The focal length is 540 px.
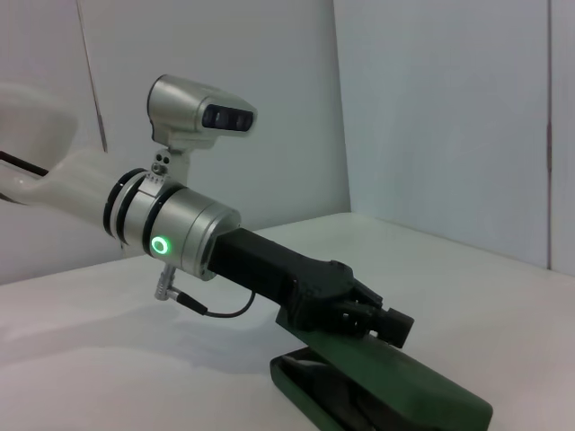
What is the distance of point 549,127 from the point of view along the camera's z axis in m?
0.559

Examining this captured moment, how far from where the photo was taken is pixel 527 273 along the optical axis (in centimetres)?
61.7

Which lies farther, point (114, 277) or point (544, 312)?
point (114, 277)

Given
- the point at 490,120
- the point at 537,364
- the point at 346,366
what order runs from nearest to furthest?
the point at 346,366, the point at 537,364, the point at 490,120

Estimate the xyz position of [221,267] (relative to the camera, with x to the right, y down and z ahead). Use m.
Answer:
(-0.053, 0.037, 0.401)

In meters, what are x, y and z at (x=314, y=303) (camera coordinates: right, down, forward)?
(0.014, 0.059, 0.367)

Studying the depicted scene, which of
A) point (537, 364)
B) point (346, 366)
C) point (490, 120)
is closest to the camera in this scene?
point (346, 366)

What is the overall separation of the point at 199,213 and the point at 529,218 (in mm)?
393

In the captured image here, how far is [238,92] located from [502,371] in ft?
1.894

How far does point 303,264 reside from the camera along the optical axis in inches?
15.65

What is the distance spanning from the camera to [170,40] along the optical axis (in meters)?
0.782

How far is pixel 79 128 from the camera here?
749 mm

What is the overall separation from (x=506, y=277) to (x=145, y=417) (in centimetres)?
41.4

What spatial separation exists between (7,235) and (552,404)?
0.672 metres

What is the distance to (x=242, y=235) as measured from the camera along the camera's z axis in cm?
41.0

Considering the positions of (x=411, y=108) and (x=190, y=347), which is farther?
(x=411, y=108)

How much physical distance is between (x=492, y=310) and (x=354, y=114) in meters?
0.447

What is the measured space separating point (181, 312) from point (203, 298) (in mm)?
42

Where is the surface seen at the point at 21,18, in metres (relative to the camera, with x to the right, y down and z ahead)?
(-0.343, -0.251, 0.691)

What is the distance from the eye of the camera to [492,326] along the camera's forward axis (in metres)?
0.510

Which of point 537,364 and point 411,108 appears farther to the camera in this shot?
point 411,108

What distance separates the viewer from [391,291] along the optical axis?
24.01 inches

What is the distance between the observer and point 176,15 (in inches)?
30.65
